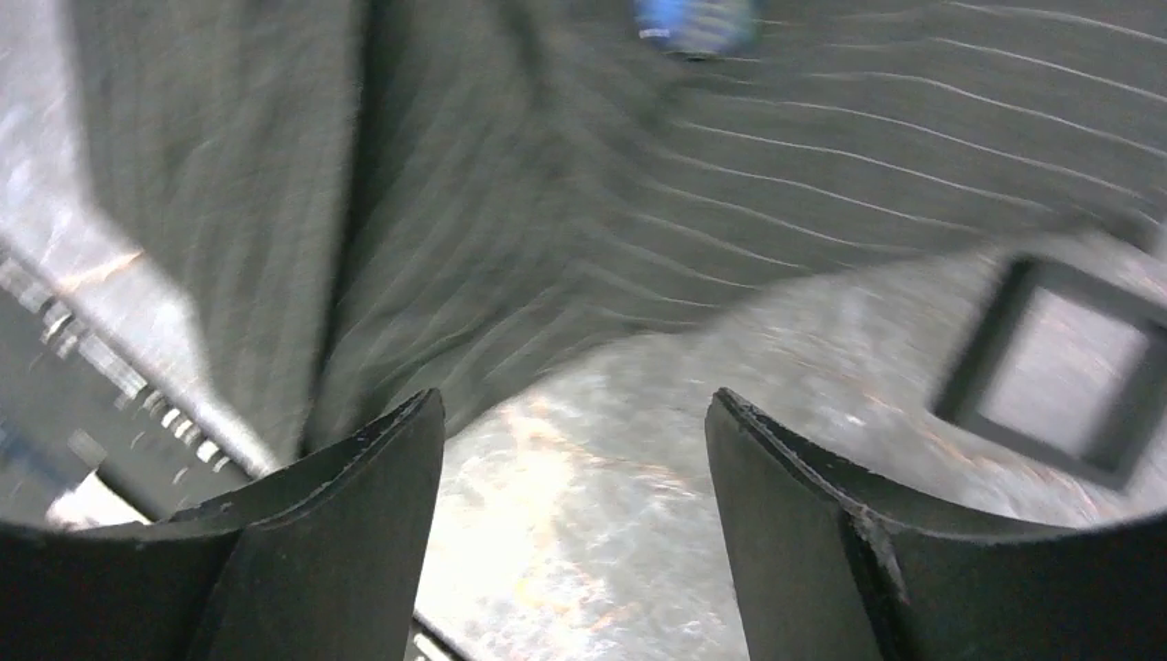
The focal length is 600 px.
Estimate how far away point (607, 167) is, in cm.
23.5
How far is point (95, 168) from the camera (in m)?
0.247
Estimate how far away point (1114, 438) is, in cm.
23.7
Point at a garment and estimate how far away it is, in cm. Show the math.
Pixel: (443, 192)
Endpoints: (125, 228), (1153, 228)
Span in pixels = 1153 - 125 = 1028 px
Actual span ≈ 41.3 cm
Distance from the camera = focal length * actual span / span in pixels = 600 * 41.3 / 1028 = 24.1 cm
